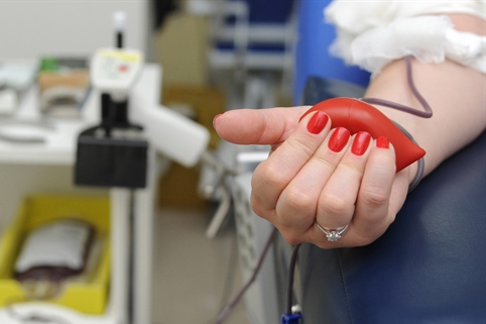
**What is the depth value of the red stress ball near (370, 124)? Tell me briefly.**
The distance from the camera to the red stress ball near (370, 124) is 0.644 meters.

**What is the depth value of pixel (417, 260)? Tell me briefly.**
The distance from the camera to pixel (417, 260) is 0.629 meters.

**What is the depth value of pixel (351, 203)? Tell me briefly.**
The distance from the camera to pixel (351, 203) is 0.604 meters.

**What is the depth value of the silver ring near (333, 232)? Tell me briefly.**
The distance from the camera to the silver ring near (333, 232) is 0.628 meters.

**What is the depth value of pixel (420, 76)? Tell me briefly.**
The distance from the camera to pixel (420, 76) is 0.833 meters.

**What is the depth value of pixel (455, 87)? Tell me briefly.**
The distance from the camera to pixel (455, 87) is 0.831 meters.

